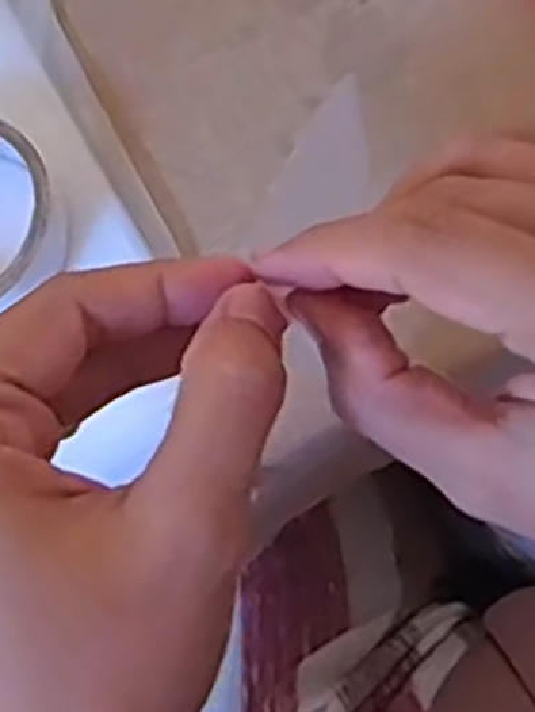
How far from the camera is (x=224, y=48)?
42.0cm

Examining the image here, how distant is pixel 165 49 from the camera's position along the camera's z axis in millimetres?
424

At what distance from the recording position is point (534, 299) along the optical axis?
18.9cm

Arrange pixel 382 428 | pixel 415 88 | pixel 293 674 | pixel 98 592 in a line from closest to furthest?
pixel 98 592
pixel 382 428
pixel 415 88
pixel 293 674

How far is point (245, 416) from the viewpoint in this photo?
0.661 ft

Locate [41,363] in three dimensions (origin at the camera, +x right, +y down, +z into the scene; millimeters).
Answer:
(-43, 1, 206)

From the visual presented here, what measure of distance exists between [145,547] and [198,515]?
0.035ft

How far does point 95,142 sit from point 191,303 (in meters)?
0.210

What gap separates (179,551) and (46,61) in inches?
11.42

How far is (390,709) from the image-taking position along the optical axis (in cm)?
45.5

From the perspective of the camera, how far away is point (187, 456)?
0.650 feet

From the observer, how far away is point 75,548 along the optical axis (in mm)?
192

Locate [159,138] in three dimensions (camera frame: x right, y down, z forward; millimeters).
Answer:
(-43, -86, 415)

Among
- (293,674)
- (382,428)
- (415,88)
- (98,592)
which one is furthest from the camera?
(293,674)

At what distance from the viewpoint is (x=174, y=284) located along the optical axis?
22.1 cm

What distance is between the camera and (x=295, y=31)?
0.421 m

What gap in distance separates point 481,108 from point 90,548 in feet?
0.905

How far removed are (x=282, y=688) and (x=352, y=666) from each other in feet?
0.102

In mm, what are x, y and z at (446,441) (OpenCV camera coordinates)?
(36, 17, 219)

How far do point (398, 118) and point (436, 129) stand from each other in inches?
0.61

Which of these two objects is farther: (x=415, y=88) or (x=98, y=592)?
(x=415, y=88)

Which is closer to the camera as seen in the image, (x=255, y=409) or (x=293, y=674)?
(x=255, y=409)

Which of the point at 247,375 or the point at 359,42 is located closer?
the point at 247,375
